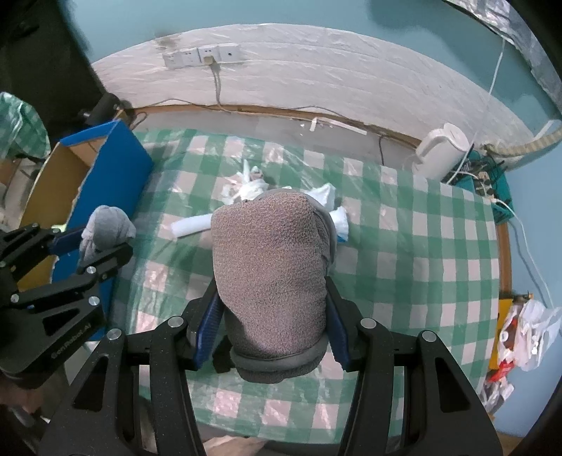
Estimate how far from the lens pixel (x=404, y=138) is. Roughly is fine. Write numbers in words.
seven hundred forty-three millimetres
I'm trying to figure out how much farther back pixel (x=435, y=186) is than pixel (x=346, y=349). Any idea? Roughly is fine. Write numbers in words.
two hundred twelve millimetres
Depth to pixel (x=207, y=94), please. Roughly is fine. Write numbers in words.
seven hundred ninety-five millimetres
